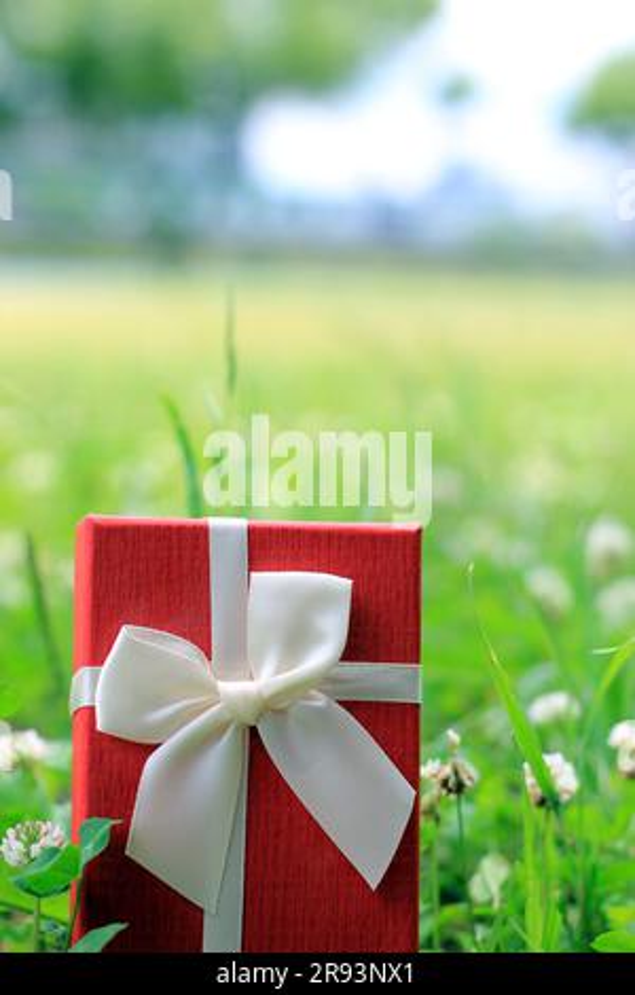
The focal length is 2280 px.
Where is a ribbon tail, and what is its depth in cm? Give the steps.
Pixel: (189, 807)
Endpoints: (174, 890), (212, 710)
Size in pixels = sqrt((212 - 174)**2 + (890 - 710)**2) = 184 px
Real size ~ 5.3 cm
Depth = focal length * real size / size in pixels = 2280 * 5.3 / 184 = 65.7 cm
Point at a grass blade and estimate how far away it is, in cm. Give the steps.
Pixel: (515, 710)
Endpoints: (468, 570), (553, 807)
Size in pixels = sqrt((553 - 468)**2 + (807 - 570)**2) = 252 px
Real size ~ 7.5 cm
Depth = focal length * real size / size in pixels = 2280 * 7.5 / 252 = 67.9 cm
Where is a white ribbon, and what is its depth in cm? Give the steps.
Pixel: (242, 697)
Endpoints: (233, 519), (238, 938)
Size in pixels = sqrt((238 - 233)**2 + (938 - 519)**2) = 419 px
Real size ~ 12.1 cm
Depth = focal length * real size / size in pixels = 2280 * 12.1 / 419 = 65.8 cm
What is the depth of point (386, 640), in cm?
66.2
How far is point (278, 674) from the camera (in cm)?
65.7
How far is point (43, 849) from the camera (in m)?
0.647
